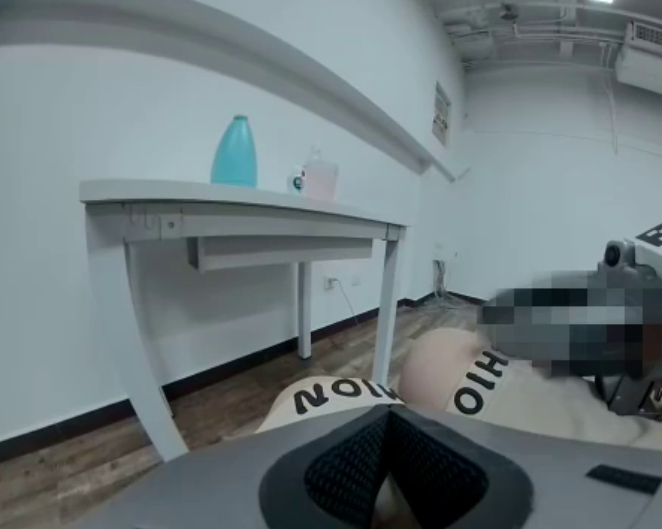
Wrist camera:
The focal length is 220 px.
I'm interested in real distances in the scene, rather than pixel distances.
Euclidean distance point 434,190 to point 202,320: 2.38 meters
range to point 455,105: 2.18 meters
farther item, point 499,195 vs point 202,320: point 499,195
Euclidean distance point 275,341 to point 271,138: 1.02 meters
